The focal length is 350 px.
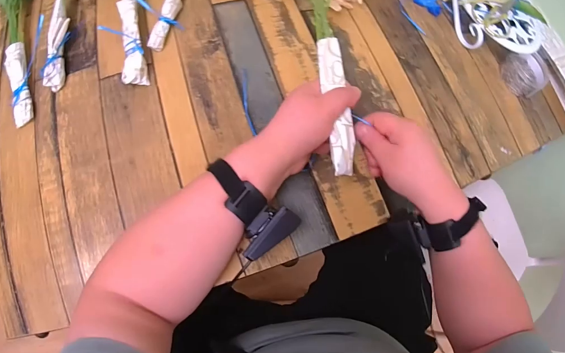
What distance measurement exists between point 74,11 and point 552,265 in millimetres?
1216

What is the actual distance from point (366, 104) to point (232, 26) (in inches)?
9.55

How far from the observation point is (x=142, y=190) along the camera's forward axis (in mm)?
418

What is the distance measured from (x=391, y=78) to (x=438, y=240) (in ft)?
0.917

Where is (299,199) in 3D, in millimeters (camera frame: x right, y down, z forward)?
(22, 29, 444)

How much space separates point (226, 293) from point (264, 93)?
0.356 m

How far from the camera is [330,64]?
385mm

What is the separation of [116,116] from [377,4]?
0.478 meters

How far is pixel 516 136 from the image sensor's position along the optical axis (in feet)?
1.707

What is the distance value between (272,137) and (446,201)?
0.199 m

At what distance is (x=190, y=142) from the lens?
0.443 metres

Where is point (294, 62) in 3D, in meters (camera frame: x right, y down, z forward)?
(0.016, -0.170, 0.499)

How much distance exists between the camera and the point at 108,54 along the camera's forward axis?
46.3 centimetres

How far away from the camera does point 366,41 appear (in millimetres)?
529

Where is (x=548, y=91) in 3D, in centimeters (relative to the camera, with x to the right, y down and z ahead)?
(56.9, -17.8, 56.5)

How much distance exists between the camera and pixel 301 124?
0.361m

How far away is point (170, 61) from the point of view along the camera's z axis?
473 mm

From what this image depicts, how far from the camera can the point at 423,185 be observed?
34.9 centimetres
